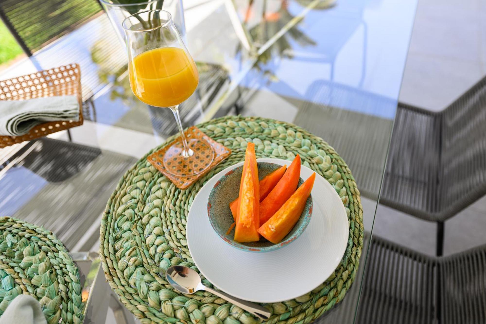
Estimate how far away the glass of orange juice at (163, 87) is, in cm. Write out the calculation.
Edges: (141, 11), (196, 176)
Real size ≈ 29.3 cm
Apparent size = sqrt((196 - 141)^2 + (176 - 11)^2) = 174 px
Focal length ≈ 340 px
Depth = focal length * real size / apparent size = 340 * 29.3 / 174 = 57.3 cm
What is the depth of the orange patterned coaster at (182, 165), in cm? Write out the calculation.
Edges: (147, 159), (230, 150)
Real size ≈ 15.7 cm
Apparent size = sqrt((230 - 147)^2 + (159 - 150)^2) = 83 px
Depth = focal length * real size / apparent size = 340 * 15.7 / 83 = 64.3 cm
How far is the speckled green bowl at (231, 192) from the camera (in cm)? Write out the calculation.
Edges: (207, 206), (312, 206)
Real size ≈ 15.4 cm
Apparent size = 312 - 207 = 105 px
Depth = focal length * real size / apparent size = 340 * 15.4 / 105 = 49.9 cm
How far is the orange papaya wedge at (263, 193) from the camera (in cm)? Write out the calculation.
Edges: (231, 212), (286, 169)
Real size ≈ 10.8 cm
Apparent size = sqrt((286 - 231)^2 + (212 - 169)^2) = 70 px
Depth = focal length * real size / apparent size = 340 * 10.8 / 70 = 52.5 cm
